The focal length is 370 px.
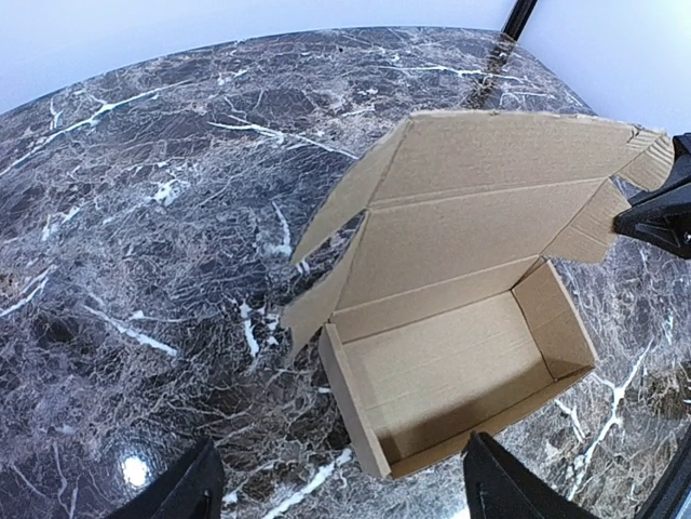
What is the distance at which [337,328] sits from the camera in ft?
0.738

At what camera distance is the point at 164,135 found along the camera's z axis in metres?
0.325

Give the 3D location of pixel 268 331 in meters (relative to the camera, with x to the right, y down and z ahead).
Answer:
(-0.047, 0.048, 0.249)

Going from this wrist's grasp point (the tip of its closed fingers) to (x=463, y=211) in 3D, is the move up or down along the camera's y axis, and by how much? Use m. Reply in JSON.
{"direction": "up", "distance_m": 0.076}

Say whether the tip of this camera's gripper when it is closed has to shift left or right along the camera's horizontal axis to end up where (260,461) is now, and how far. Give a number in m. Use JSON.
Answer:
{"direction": "left", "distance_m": 0.050}

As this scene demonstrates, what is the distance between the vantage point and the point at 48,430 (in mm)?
182

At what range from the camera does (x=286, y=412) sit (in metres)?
0.223

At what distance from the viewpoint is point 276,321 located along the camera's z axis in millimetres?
253

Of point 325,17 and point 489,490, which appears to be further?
point 325,17

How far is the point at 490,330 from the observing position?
10.77 inches

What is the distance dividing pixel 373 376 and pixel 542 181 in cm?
16.3

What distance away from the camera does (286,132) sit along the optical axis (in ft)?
1.145

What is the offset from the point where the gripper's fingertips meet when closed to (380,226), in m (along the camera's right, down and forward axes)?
(0.016, -0.068, 0.060)

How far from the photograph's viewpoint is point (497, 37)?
1.977ft

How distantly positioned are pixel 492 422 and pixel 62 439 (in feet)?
0.983

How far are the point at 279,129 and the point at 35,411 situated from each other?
0.327 m

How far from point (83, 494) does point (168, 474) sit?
190 millimetres

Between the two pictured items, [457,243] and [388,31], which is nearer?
[457,243]

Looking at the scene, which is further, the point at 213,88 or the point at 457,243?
the point at 213,88

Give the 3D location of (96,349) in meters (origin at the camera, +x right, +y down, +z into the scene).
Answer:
(-0.169, 0.062, 0.218)

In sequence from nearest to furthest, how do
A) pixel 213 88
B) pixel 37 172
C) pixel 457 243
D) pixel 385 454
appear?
pixel 457 243 < pixel 385 454 < pixel 37 172 < pixel 213 88

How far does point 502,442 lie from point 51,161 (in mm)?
477

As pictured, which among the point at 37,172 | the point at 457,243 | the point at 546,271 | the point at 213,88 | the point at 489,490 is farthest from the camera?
the point at 213,88

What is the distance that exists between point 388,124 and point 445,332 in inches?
9.10

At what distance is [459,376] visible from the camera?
0.251 m

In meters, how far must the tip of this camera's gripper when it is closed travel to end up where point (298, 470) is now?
0.139

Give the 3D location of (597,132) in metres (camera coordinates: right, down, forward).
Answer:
(0.119, -0.058, 0.133)
